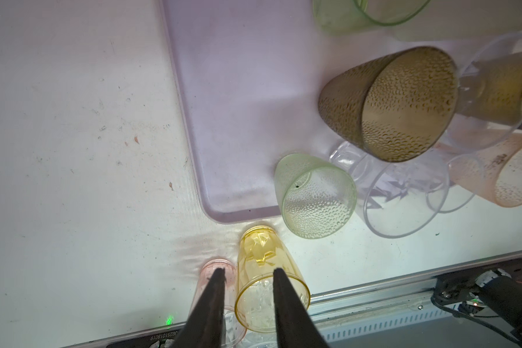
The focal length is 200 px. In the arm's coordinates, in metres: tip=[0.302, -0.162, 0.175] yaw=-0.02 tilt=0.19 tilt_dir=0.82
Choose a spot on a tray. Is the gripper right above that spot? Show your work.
Tray: at (256, 61)
Spot straight below the gripper: (231, 170)
Error right in the picture ≈ 0.028 m
Error up in the picture ≈ 0.116 m
Picture right, in the arm's axes = (cos(yaw), sin(yaw)) = (cos(-0.02), sin(-0.02)) = (1.000, -0.020)
Picture up, in the arm's axes = (-sin(yaw), cos(yaw)) = (0.020, 1.000)
Move = error right × picture right + error up × picture up = 0.028 × (1.000, -0.020) + 0.116 × (0.020, 1.000) = (0.030, 0.115) m
Target = tip + move = (0.302, -0.162) + (0.030, 0.115) = (0.332, -0.047) m
Length of the move = √(0.030² + 0.115²) = 0.119 m
Lined up (within 0.02 m)? 0.119 ≥ 0.02, so no
